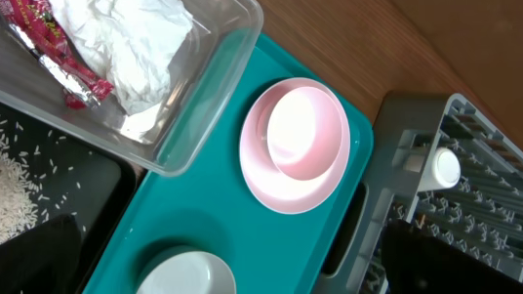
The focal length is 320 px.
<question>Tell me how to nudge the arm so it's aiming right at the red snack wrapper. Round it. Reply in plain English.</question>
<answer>18 centimeters to the left and 4 centimeters up in the gripper's frame.</answer>
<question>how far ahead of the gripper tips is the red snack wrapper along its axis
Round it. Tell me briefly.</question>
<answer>22 centimeters forward.</answer>
